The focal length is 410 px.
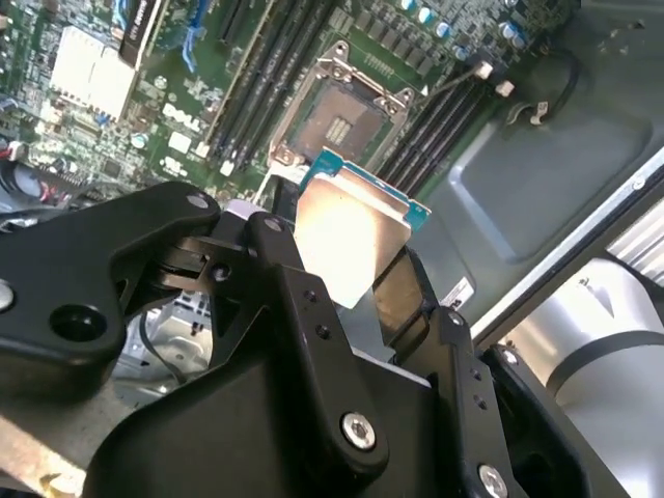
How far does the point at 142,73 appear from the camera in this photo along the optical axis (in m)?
0.27

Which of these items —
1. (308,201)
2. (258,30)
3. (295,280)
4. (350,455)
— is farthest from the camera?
(258,30)

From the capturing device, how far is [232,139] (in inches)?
11.69

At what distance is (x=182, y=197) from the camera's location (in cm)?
10.0

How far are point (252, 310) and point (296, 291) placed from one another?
0.051 feet

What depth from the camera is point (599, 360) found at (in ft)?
1.08

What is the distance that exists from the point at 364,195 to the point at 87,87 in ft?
0.77

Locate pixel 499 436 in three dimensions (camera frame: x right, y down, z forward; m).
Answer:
(0.033, 0.037, 0.080)

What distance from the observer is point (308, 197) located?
0.14 metres

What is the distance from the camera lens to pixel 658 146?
16.8cm

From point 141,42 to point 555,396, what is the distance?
1.309ft

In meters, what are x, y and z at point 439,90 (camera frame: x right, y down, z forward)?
(0.076, -0.110, 0.285)

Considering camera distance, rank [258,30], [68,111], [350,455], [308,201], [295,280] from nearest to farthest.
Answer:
[350,455] → [295,280] → [308,201] → [258,30] → [68,111]

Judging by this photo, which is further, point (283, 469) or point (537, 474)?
point (537, 474)

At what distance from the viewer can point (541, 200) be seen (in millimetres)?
226

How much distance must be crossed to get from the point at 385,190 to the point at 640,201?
118 millimetres

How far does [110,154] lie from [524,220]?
28.7cm

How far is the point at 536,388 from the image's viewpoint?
4.12 inches

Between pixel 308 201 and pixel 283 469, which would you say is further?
pixel 308 201

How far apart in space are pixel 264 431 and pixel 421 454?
30 mm

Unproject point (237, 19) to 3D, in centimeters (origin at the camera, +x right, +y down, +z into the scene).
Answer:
(-6.0, -14.5, 25.8)

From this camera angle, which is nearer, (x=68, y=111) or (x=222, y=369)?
(x=222, y=369)

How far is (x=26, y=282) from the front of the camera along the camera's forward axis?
0.06 meters
